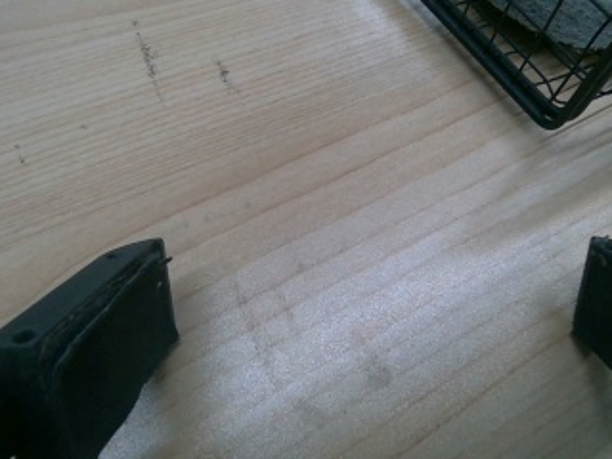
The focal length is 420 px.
(1) Which is nearer to the camera, would you say: the point at (324, 327) or the point at (60, 123)? Use a full sentence.
Solution: Of the point at (324, 327) and the point at (60, 123), the one in front from the camera's view is the point at (324, 327).
(2) Please report the distance between the lens and the point at (215, 419). Use a full sentence.
Solution: The estimated depth of the point at (215, 419) from the camera is 9 centimetres.
(3) Are the camera and the point at (152, 161) less than 8.2 centimetres apart? Yes or no?
Solution: no
(4) Along the camera's optical axis, how much farther is the point at (360, 43) than the point at (322, 393)? Use a full sentence.
Solution: The front-to-back separation from the point at (322, 393) back to the point at (360, 43) is 5 centimetres.
(5) Find the distance between the point at (572, 415) and the camera. Use a full sentence.
Solution: The camera sees the point at (572, 415) at a depth of 8 centimetres.
(6) How far is the point at (324, 327) from the point at (215, 419)? Reply in plain English.
Solution: Straight-line distance, the point at (324, 327) to the point at (215, 419): 3 centimetres.
(7) Measure the point at (322, 393) to the point at (60, 123), straight line. Use a full sentence.
Solution: The point at (60, 123) lies at a distance from the point at (322, 393) of about 11 centimetres.
(8) Straight-line distance, the point at (152, 161) to the point at (572, 415)? Use a full sentence.
Solution: The distance from the point at (152, 161) to the point at (572, 415) is 12 centimetres.
